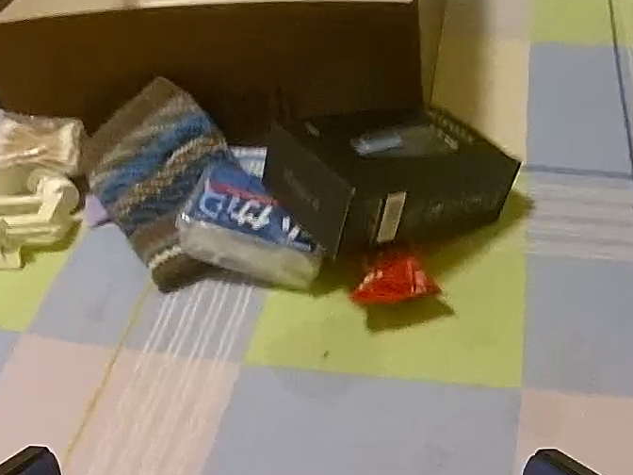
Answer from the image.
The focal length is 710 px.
Question: Direction check: does moving the red packet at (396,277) to the brown box at (275,5) mean going left or right in the image?
Answer: left

Question: Up or down in the image: which way must the red packet move to reach the black carton at (369,180)?
Answer: up

